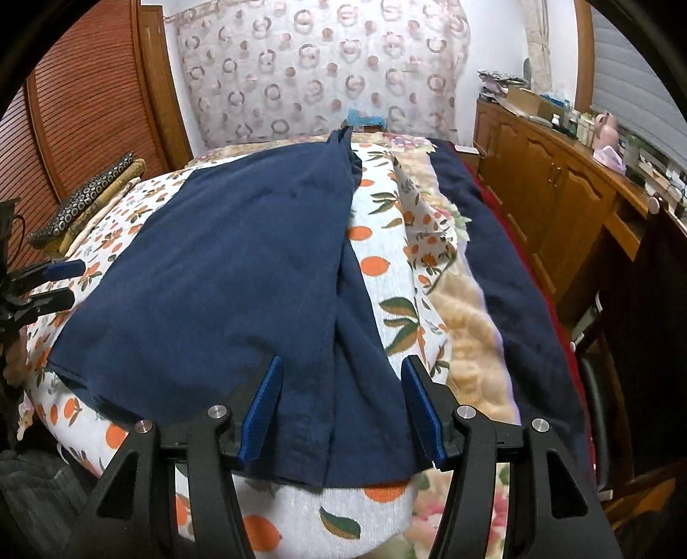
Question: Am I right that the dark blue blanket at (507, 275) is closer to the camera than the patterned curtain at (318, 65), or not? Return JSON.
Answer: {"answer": true}

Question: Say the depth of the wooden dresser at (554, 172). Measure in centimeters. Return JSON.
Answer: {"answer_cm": 83.5}

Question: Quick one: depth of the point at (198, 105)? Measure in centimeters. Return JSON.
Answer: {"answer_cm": 161.8}

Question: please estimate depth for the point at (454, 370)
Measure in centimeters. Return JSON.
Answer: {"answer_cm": 39.0}

